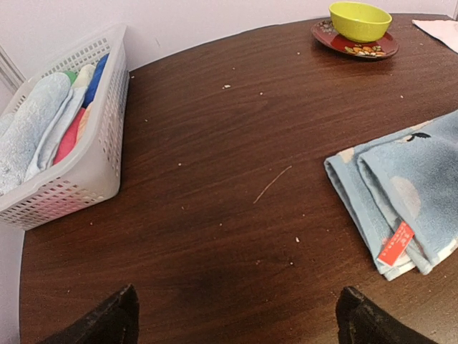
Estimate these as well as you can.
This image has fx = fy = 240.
**Does the basket at (78,172) lie closer than 0.1m to the tips of the claw? Return a boolean.**
False

**Guess how far the red plate at (358,50) is from the lens. Roughly is fine.**
About 0.32m.

**how about the red plate at (358,50), up or down from the tool axis in the gripper cam?**
Up.

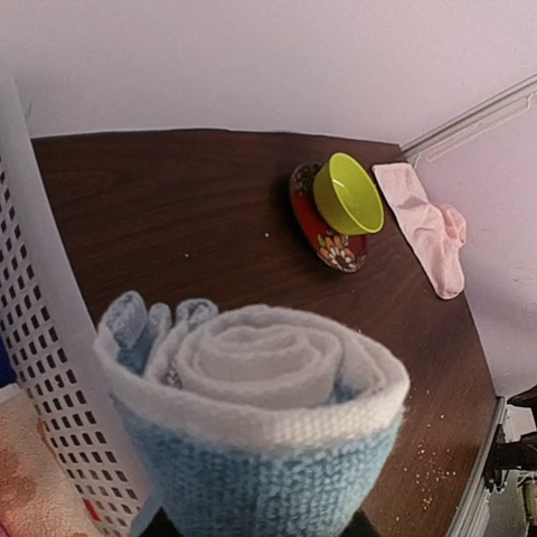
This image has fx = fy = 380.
**Does the rolled light blue towel at (253,431) lie closer than 0.11m to the tips of the claw? Return a boolean.**
True

**Guess how far the basket at (12,291) is from the lens. Roughly is fine.**
About 0.17m.

**how about the basket at (12,291), up or down from the tool axis in the gripper cam?**
Up.

